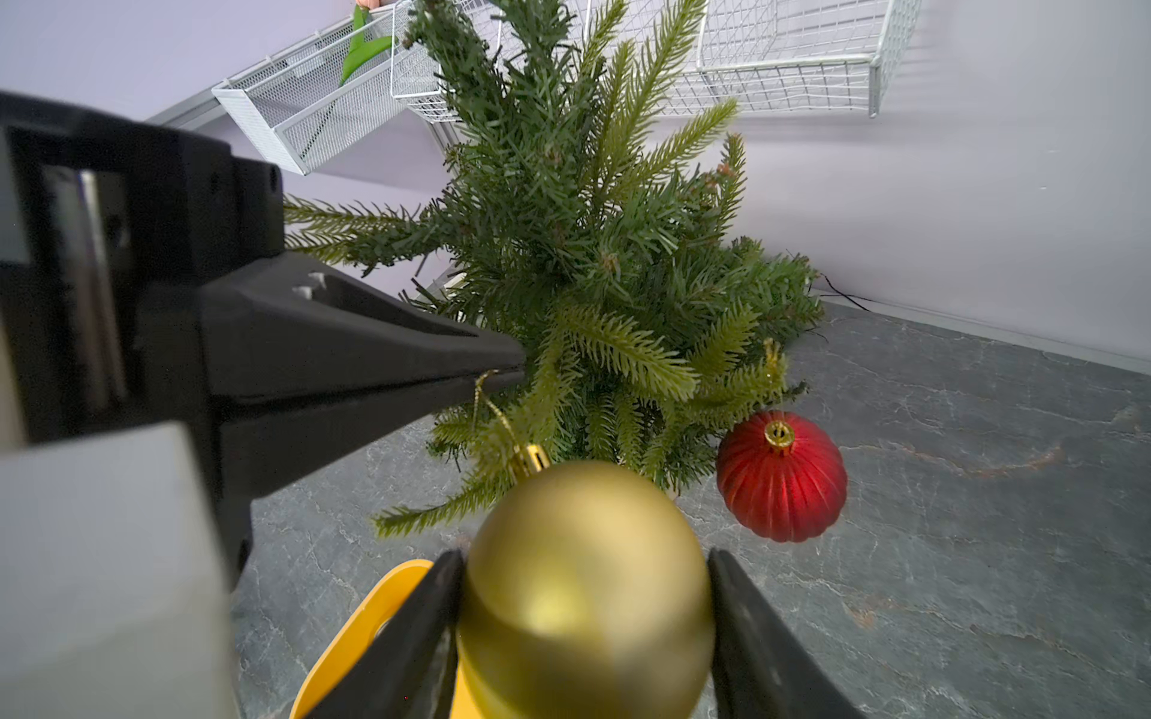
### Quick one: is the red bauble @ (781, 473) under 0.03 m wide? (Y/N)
N

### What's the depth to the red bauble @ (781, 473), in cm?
17.2 cm

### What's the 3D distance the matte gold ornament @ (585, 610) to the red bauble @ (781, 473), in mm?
133 mm

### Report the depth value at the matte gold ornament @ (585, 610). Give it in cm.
7.0 cm

